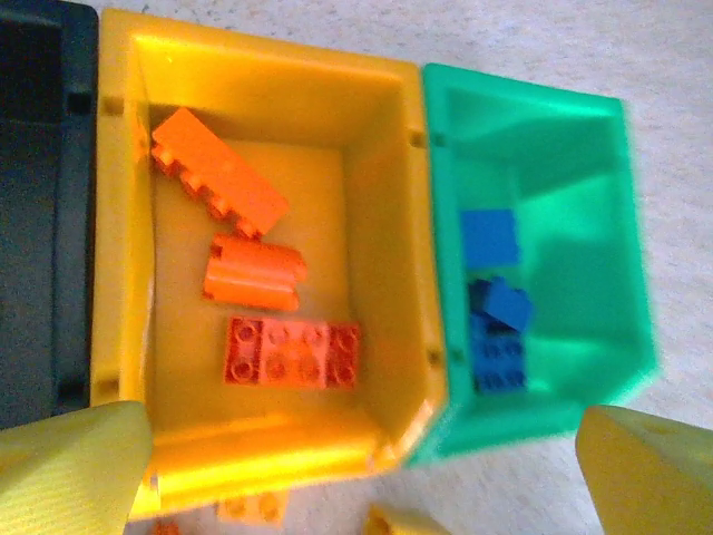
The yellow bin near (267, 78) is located 14cm from the end effector's fingertips.
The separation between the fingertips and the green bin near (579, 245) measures 20cm.
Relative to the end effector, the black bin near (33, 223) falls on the left.
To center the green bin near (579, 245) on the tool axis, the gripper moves 12cm right and 3cm down.
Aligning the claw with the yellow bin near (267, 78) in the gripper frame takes 4cm left and 6cm up.
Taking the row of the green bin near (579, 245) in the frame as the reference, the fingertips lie below it.
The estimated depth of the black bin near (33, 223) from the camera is 19cm.
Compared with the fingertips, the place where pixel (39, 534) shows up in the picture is lower.
